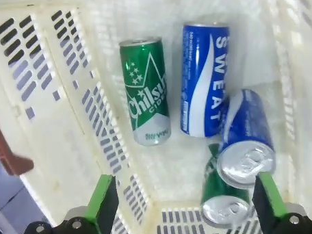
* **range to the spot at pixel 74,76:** 0.281 m
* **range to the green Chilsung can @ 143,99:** 0.289 m
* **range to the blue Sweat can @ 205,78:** 0.256 m
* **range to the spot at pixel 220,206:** 0.226 m
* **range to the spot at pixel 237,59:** 0.286 m
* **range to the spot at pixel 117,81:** 0.344 m
